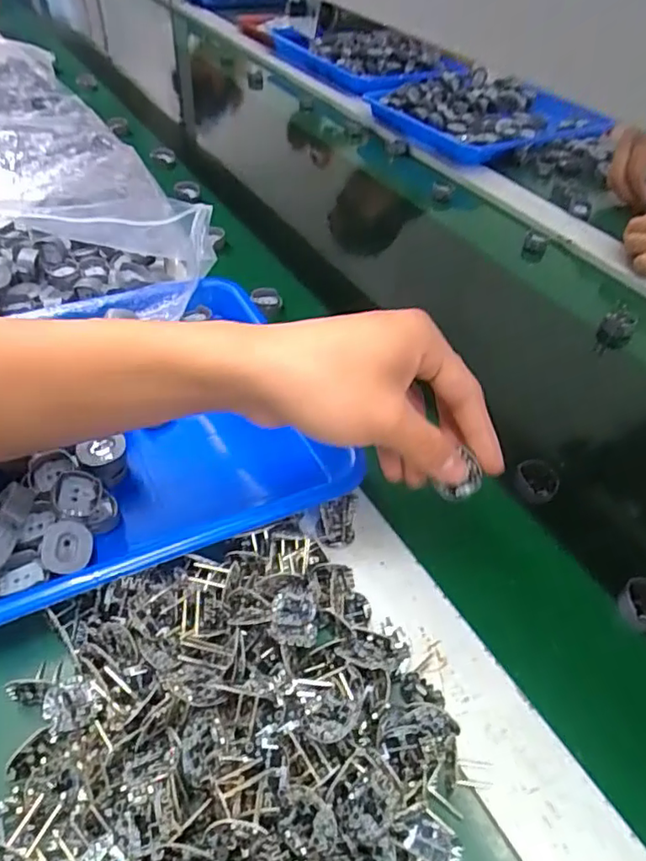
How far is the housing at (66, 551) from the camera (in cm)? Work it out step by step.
Edge pixels: (66, 520), (66, 575)
True span: about 3.0 cm
Span in pixels = 575 - 520 = 55 px
Focal length: about 580 px
Depth = focal length * true span / span in pixels = 580 * 3.0 / 55 = 31.6 cm
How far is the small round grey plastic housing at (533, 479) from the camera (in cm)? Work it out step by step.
Edge pixels: (513, 482), (560, 482)
True span: about 3.3 cm
Span in pixels = 560 - 513 = 47 px
Depth = focal length * true span / span in pixels = 580 * 3.3 / 47 = 40.7 cm
